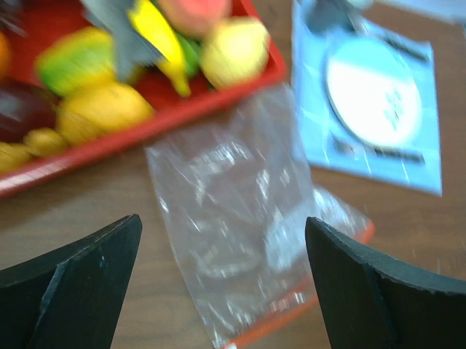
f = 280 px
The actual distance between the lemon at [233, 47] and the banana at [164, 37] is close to 7 cm.
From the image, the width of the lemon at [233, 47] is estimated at 9 cm.
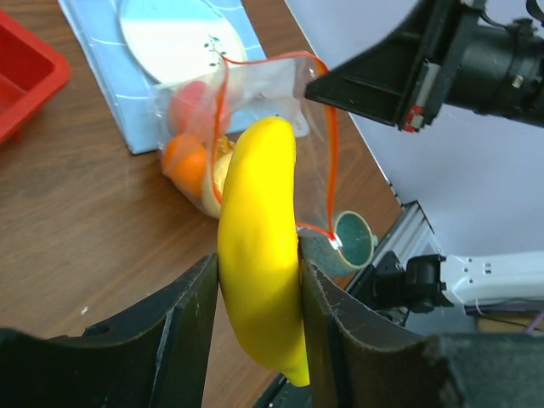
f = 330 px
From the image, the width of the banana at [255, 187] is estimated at 3 cm.
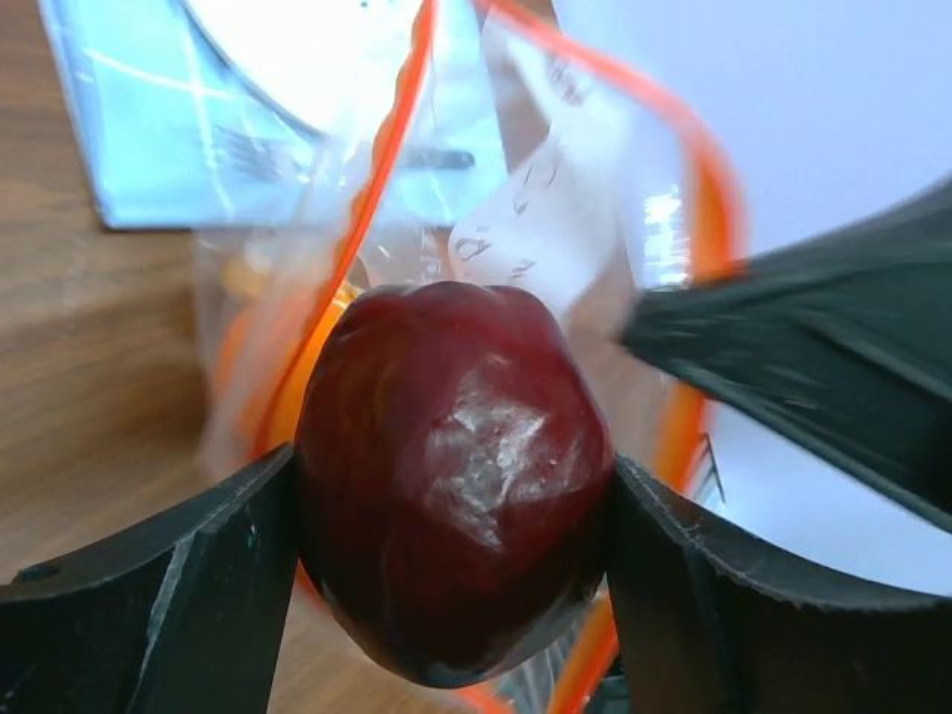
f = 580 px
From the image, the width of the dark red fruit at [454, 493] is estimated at 7 cm.
